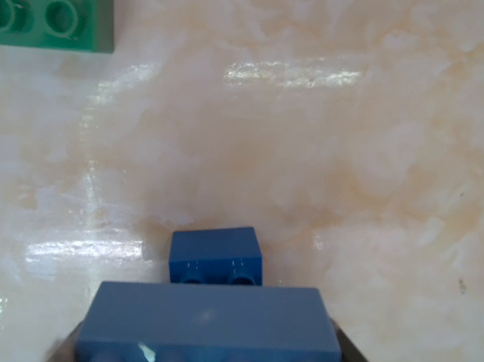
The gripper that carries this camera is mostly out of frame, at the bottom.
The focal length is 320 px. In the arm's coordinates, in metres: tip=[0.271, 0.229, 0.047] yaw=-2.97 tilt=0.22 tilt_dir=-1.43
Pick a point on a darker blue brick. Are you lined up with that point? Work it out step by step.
Darker blue brick: at (215, 255)
Where the gripper would land: (202, 342)
Error right in the image ≈ 0.004 m
Error up in the image ≈ 0.019 m
Image right, in the arm's axes = (cos(yaw), sin(yaw)) = (cos(-2.97), sin(-2.97)) = (-0.985, -0.171)
Image up, in the arm's axes = (-sin(yaw), cos(yaw)) = (0.171, -0.985)
Move = error right × image right + error up × image up = 0.004 × (-0.985, -0.171) + 0.019 × (0.171, -0.985) = (-0.001, -0.019) m
Goal = tip + move = (0.271, 0.229) + (-0.001, -0.019) = (0.270, 0.210) m
Distance to move = √((-0.001)² + (-0.019)²) = 0.019 m
Lined up (within 0.02 m)? 0.019 < 0.02, so yes
